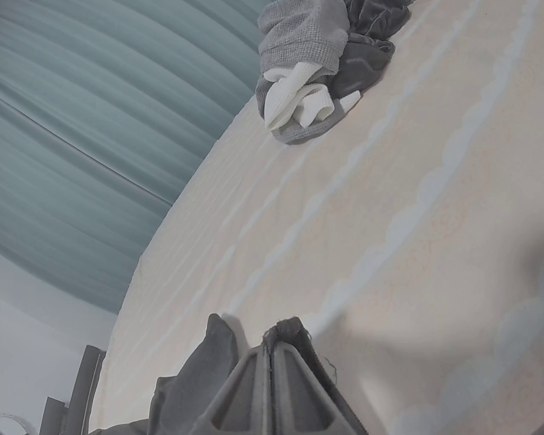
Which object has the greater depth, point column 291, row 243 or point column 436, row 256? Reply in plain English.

Measured from the camera, the farther of point column 291, row 243 and point column 436, row 256 is point column 291, row 243.

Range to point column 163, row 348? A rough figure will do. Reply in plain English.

In camera coordinates, point column 163, row 348 has a depth of 276 mm.

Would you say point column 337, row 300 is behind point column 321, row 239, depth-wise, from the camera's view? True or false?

False

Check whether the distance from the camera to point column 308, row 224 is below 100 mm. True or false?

False

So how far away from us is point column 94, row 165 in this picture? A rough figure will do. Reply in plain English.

The picture puts point column 94, row 165 at a depth of 1279 mm.

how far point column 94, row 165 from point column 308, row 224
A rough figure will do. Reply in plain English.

Straight-line distance, point column 94, row 165 to point column 308, row 224: 1739 mm.

